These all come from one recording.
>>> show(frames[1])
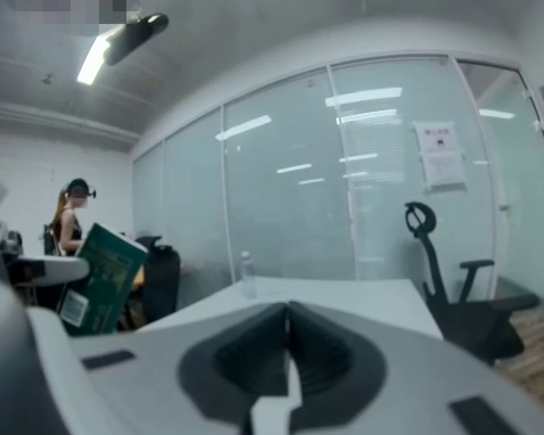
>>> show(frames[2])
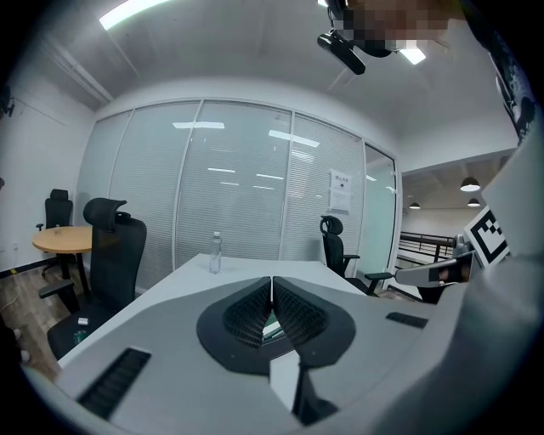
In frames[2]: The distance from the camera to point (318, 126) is 1358 millimeters.
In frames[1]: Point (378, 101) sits 985 millimeters from the camera.
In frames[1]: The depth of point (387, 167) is 988 millimeters.
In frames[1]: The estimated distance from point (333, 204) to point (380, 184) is 350 millimeters.
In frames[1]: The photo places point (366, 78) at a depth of 1011 millimeters.
